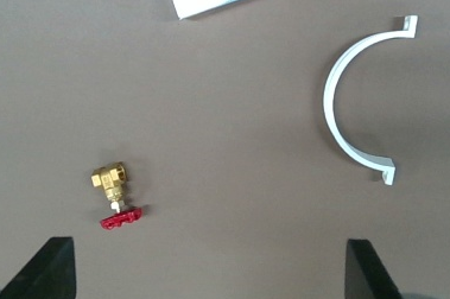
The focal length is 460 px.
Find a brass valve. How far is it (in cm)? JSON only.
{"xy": [116, 196], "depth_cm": 56.5}
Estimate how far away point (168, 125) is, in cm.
56.9
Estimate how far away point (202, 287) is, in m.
0.604
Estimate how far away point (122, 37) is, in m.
0.552
